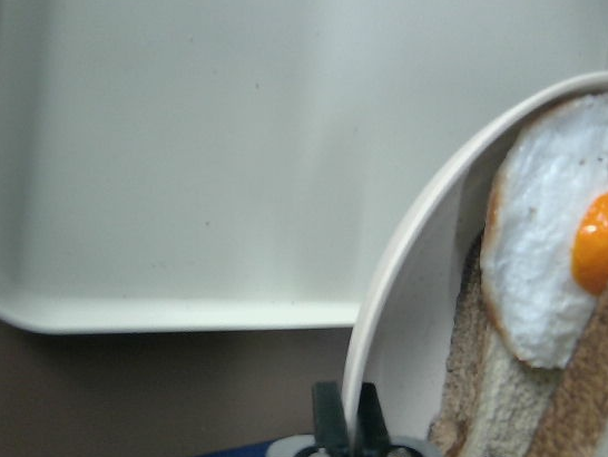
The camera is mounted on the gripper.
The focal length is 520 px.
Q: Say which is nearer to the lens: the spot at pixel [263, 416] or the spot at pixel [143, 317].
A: the spot at pixel [143, 317]
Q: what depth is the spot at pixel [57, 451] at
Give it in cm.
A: 21.4 cm
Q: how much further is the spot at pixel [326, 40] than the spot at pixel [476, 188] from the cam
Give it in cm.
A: 8.0 cm
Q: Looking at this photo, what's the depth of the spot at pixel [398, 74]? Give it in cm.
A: 25.3 cm
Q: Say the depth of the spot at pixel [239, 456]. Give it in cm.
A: 25.3 cm
